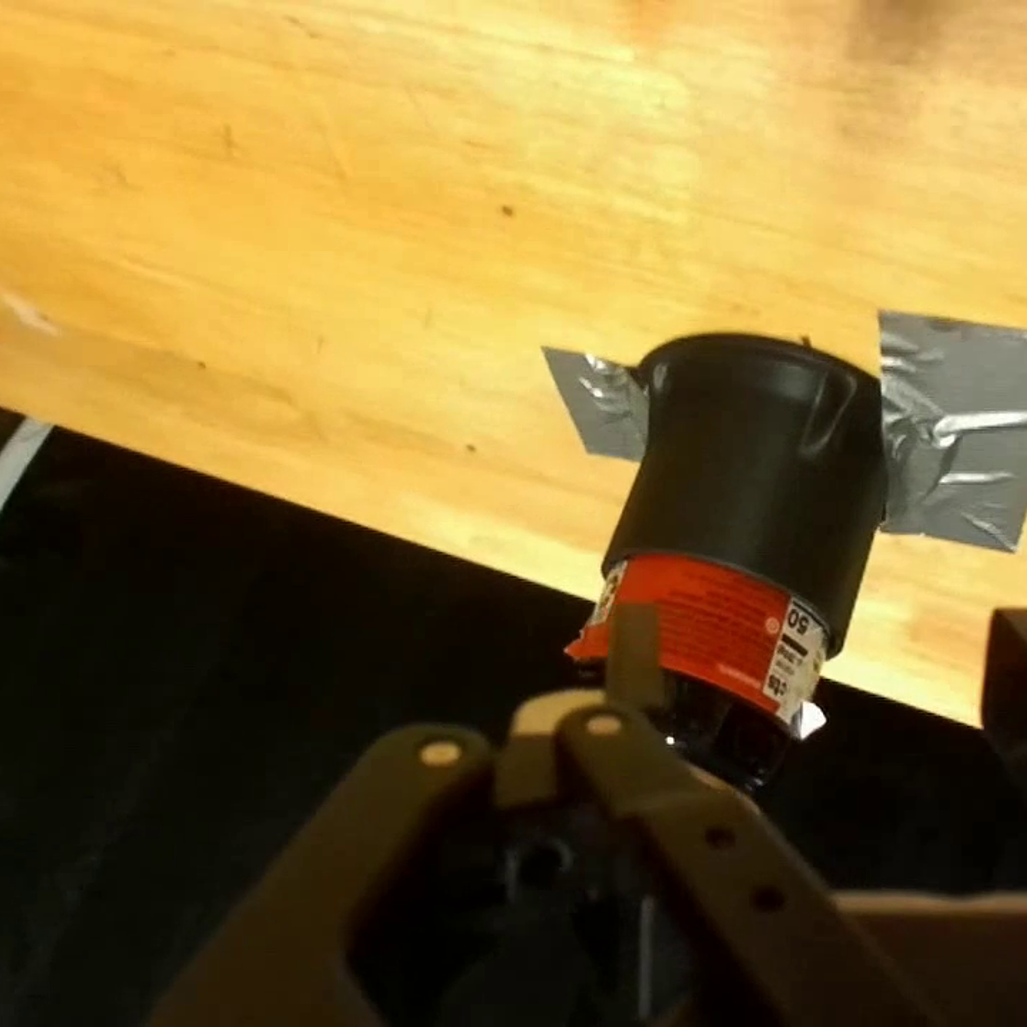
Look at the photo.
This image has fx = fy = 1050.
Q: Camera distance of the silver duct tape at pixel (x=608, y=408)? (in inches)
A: I'd estimate 15.0 in.
